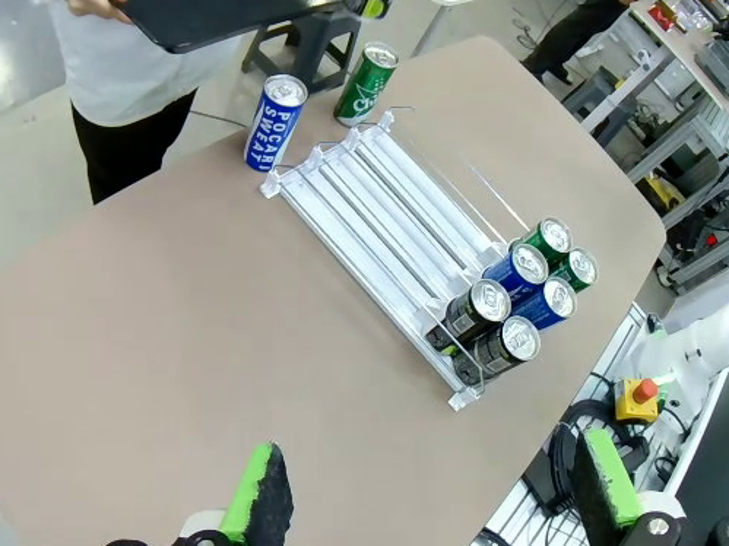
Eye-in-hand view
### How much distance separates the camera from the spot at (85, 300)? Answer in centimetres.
53.1 cm

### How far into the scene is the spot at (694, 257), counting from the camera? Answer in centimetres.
224.3 cm

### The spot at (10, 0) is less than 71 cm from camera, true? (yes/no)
no

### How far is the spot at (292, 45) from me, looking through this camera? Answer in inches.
76.5 in

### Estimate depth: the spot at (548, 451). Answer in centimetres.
82.4 cm

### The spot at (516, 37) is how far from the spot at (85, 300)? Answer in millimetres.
3075 mm

